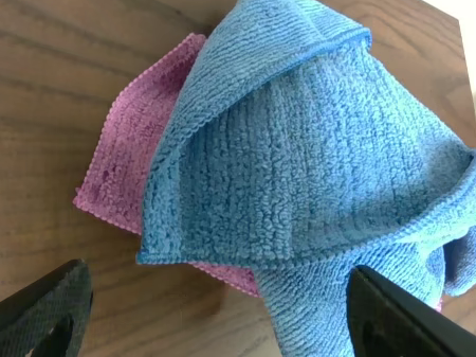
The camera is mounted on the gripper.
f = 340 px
left or right to line up w/ the cloth at (x=315, y=180)?
right
Tool tip moves 0.031 meters along its heading. Still short of the cloth at (x=315, y=180) afterwards? (yes/no)
yes
